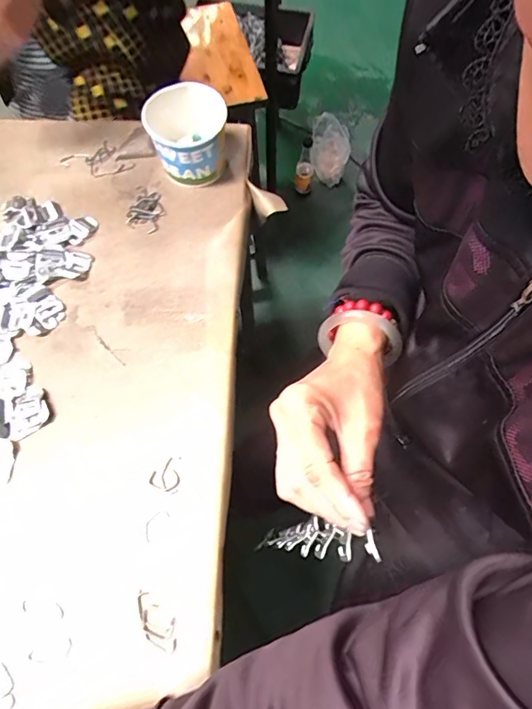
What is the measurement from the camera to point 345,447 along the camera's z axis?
26.9 cm

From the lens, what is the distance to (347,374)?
11.24 inches

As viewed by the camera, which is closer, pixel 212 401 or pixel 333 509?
pixel 333 509

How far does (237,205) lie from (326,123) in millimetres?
995

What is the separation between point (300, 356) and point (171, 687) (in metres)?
1.051

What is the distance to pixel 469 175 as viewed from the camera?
0.258 meters

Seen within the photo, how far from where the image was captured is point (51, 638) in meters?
0.377

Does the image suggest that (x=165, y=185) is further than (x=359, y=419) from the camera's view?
Yes

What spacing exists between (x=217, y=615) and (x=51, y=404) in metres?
0.259

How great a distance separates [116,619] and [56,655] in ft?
0.180

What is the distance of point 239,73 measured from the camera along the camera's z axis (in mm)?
855

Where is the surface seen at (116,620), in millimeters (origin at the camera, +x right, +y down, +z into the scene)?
(-129, 230, 379)

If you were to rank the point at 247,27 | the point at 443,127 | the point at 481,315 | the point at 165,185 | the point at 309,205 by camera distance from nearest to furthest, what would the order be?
the point at 443,127 → the point at 481,315 → the point at 165,185 → the point at 247,27 → the point at 309,205

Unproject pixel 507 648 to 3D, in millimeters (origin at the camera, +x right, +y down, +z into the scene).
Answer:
(112, 136, 203)

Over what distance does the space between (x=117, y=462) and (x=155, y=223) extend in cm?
28.1

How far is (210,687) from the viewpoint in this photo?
284mm

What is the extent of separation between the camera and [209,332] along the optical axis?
1.555 feet

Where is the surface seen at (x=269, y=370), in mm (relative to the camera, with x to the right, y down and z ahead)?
(11, 48, 1320)

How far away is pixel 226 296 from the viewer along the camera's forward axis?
0.493 m

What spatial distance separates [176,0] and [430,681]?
3.026ft

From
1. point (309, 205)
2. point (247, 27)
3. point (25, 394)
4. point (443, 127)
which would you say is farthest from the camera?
point (309, 205)

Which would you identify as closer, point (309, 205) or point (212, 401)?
point (212, 401)

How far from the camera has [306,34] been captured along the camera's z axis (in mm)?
1209
